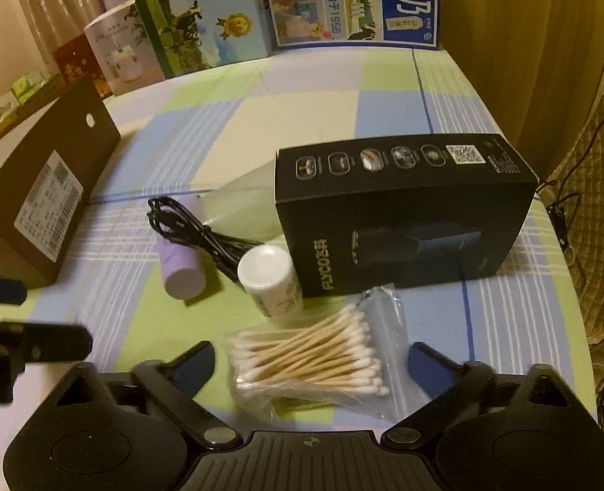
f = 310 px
<question>How far from the camera would you say the carton near column 404, row 215 is, in centimetres? Just the number.</question>
<answer>13.5</answer>
<question>Tell me if pixel column 438, row 367 is beyond 5.1 centimetres from the camera. Return a boolean.</question>
<answer>true</answer>
<question>Estimate the distance between the camera and pixel column 472, row 399. (Unit: centimetres) Just the number.</question>
<answer>6.5</answer>
<question>How long would a straight line from the carton near column 404, row 215 to pixel column 472, row 399 be, in centimetres? Just the number.</question>
<answer>8.8</answer>
<question>Determine the distance from pixel column 307, row 191 to pixel column 119, row 71. (Unit: centimetres) Just the number.</question>
<answer>58.6</answer>
<question>At what distance from the camera does pixel column 495, row 96 appear, in centimetres? Just the number.</question>
<answer>54.1</answer>
<question>Which of pixel column 307, row 191 and pixel column 119, row 71 is at the greater distance from the camera?</question>
<answer>pixel column 119, row 71</answer>
<question>Seen from the camera, which is farther off, pixel column 71, row 305 or pixel column 366, row 391?</question>
<answer>pixel column 71, row 305</answer>
